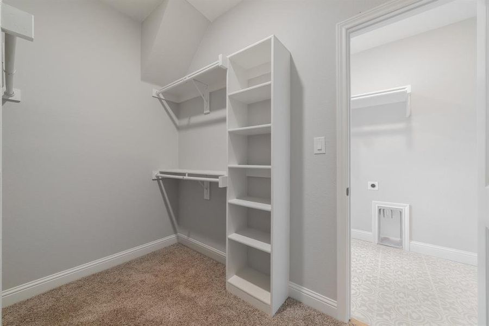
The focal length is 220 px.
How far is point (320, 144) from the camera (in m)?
1.567
